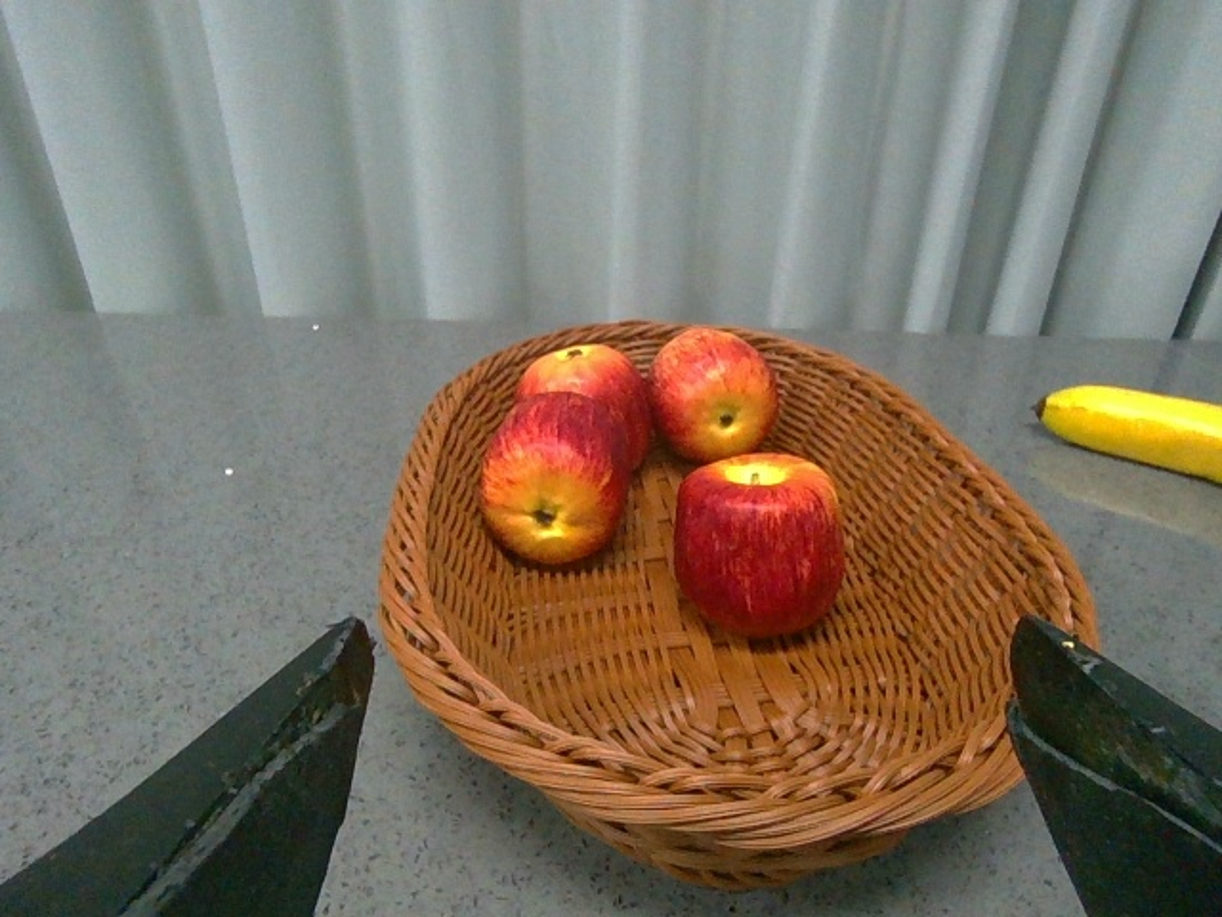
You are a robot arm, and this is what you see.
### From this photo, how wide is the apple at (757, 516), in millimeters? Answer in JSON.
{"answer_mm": 62}

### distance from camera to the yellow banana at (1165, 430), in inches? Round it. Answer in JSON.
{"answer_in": 18}

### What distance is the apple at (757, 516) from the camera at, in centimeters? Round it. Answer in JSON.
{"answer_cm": 27}

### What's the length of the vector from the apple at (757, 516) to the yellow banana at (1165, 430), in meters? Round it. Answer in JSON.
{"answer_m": 0.33}

